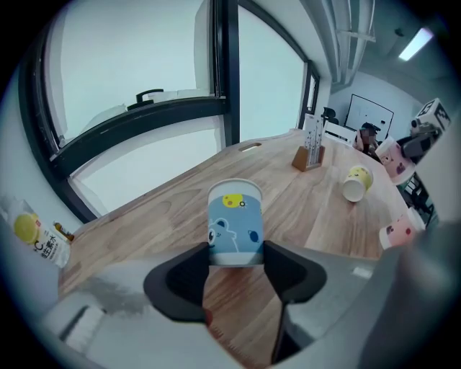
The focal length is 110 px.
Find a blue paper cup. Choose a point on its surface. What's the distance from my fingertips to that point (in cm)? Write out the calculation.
Where the fingertips would meet: at (240, 237), depth: about 11.0 cm
Blue paper cup: at (235, 235), depth: about 8.6 cm
Ahead = object depth - fingertip depth = 8.6 - 11.0 = -2.4 cm
Right of the fingertips: about -0.6 cm
Down from the fingertips: about -1.4 cm
Distance = sqrt(ahead^2 + right^2 + down^2) = sqrt((-2.4)^2 + (-0.6)^2 + (-1.4)^2) = 2.8 cm
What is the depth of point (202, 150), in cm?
64.3
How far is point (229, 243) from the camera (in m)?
0.083
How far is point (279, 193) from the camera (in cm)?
20.3
